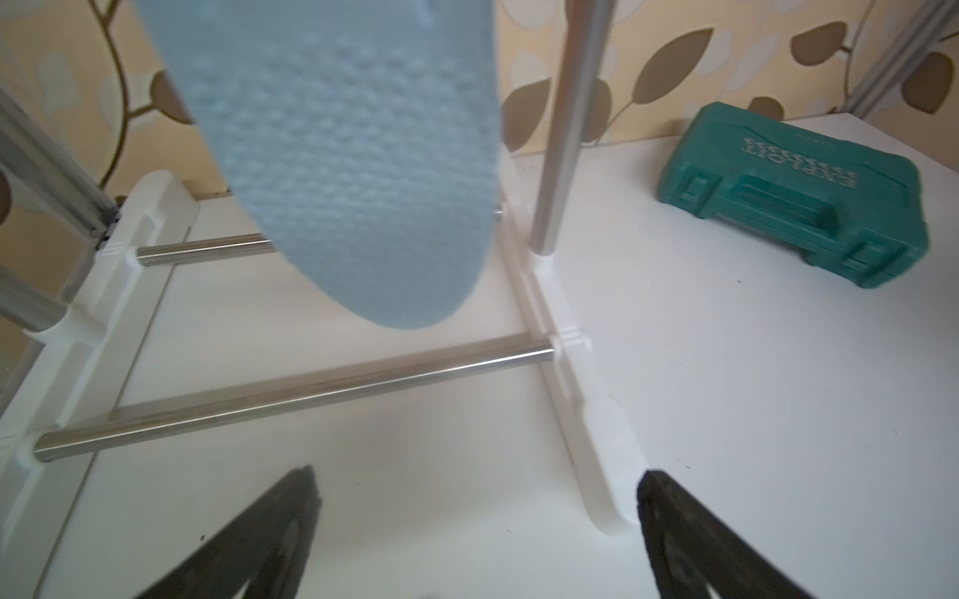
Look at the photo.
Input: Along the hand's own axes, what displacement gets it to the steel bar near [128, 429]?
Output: Left by 9.6 in, down by 3.6 in, forward by 4.1 in
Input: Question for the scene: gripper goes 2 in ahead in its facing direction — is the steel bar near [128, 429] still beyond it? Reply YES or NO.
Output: YES
